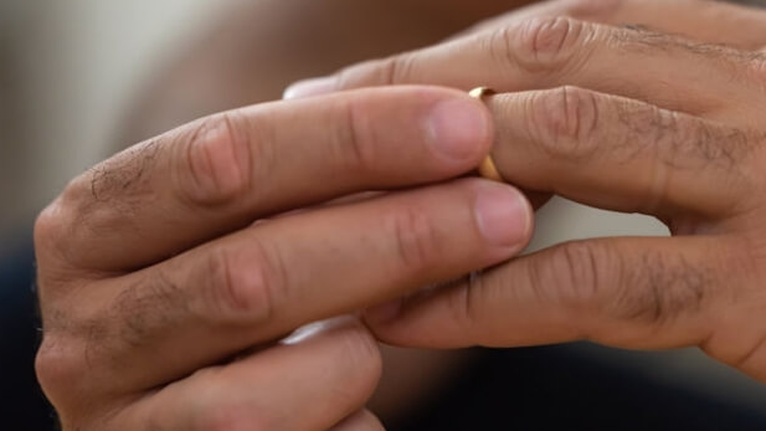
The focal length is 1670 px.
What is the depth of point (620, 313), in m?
0.359
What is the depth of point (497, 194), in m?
0.360
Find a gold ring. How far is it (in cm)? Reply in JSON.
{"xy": [489, 158], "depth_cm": 36.7}
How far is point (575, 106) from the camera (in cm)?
36.5
